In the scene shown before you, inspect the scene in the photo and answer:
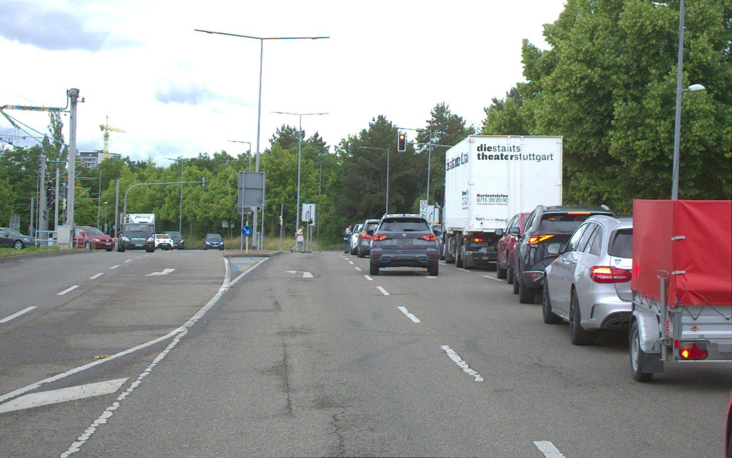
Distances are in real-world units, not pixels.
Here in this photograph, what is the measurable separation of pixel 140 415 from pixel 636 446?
355 cm

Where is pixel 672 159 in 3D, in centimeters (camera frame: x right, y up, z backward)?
(1017, 213, -4304)

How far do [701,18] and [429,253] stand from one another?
17.4m

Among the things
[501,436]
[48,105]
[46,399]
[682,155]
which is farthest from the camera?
[48,105]

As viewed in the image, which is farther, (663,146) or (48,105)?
(48,105)

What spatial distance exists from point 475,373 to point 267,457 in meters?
4.49

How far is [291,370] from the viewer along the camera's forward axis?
1215 centimetres

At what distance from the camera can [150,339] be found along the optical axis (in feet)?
48.9

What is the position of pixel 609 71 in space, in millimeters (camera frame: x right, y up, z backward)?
(8249, 5104, -43823)

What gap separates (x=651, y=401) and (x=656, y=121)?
33.5 m

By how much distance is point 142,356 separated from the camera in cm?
1322

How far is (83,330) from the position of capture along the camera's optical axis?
51.3ft

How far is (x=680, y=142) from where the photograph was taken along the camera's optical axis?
42.5 m

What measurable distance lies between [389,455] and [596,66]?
3706 cm

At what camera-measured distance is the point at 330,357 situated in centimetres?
1327

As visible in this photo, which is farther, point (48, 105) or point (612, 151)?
point (48, 105)

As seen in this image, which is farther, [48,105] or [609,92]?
[48,105]

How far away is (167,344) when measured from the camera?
1437 cm

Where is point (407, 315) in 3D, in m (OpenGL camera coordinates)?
(0.63, -1.30, -18.82)

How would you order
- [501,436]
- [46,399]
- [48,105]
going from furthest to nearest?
1. [48,105]
2. [46,399]
3. [501,436]

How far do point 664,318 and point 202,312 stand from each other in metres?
8.76

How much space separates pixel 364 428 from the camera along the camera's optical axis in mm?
9145

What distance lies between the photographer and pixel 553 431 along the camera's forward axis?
9.02m
